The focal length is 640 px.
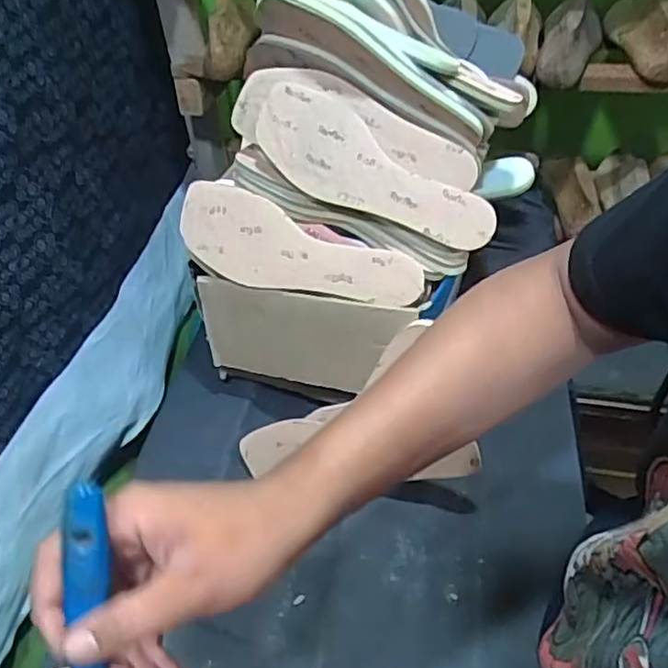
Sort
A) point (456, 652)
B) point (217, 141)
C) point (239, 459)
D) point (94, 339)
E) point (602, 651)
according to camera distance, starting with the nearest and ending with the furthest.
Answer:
point (602, 651), point (456, 652), point (239, 459), point (94, 339), point (217, 141)

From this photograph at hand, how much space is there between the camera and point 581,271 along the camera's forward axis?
0.39 meters

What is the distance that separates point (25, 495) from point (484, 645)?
1.912 feet

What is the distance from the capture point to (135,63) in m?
0.90

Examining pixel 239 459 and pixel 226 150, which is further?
pixel 226 150

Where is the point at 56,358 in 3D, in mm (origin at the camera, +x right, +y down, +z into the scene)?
(-367, 32, 824)

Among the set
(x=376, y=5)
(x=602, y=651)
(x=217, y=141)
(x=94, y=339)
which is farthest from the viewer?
(x=217, y=141)

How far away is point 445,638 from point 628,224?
389mm

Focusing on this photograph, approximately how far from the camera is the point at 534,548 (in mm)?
614

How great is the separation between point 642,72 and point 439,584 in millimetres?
671

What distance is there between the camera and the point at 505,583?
59.4 centimetres

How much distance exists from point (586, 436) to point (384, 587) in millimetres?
775

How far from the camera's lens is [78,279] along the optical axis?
32.80 inches

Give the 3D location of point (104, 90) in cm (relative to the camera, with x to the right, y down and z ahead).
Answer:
(-31.3, -33.1, 84.8)

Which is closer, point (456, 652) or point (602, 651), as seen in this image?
point (602, 651)

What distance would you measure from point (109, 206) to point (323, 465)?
2.244ft

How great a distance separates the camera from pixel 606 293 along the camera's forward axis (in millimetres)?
367

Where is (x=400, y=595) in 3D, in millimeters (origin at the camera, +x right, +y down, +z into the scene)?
(61, 240, 591)

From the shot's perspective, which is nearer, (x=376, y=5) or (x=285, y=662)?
(x=285, y=662)

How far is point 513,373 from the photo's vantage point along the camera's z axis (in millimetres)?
407

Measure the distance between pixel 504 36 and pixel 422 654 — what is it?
684 mm

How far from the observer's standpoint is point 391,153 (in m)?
0.61

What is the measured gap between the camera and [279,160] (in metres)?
0.60
